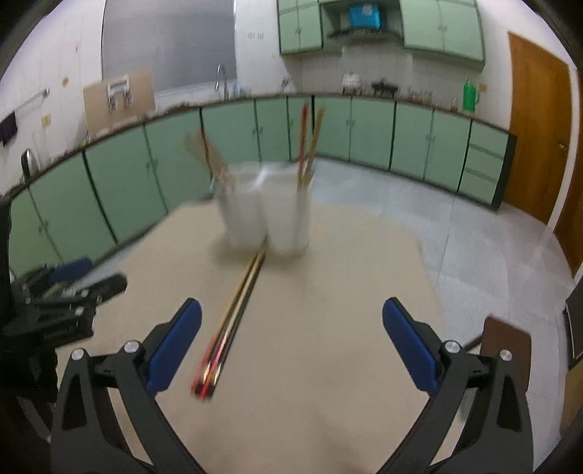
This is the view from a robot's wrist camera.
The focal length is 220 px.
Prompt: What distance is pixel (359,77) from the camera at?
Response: Its depth is about 204.9 cm.

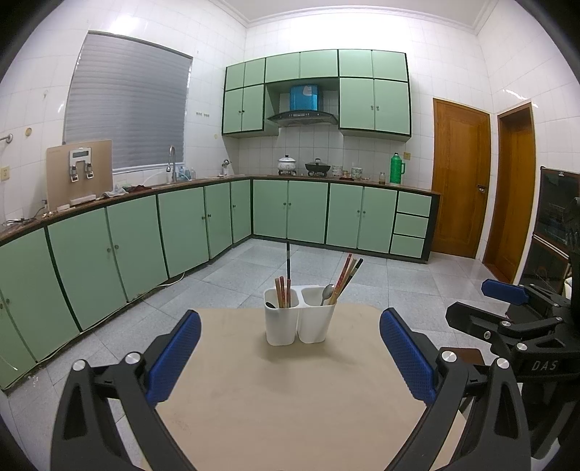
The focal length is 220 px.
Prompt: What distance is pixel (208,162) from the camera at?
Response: Its depth is about 248.8 cm.

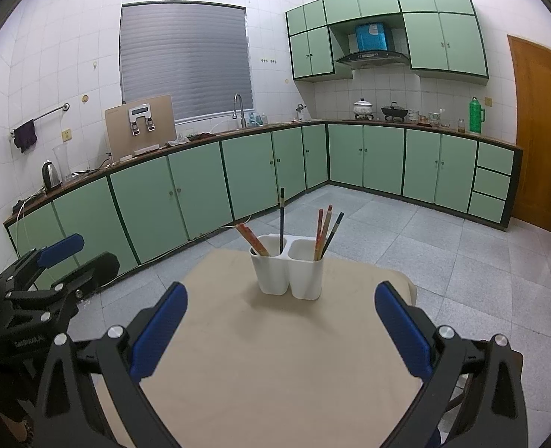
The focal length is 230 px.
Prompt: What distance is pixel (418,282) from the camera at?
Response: Its depth is about 108.4 cm.

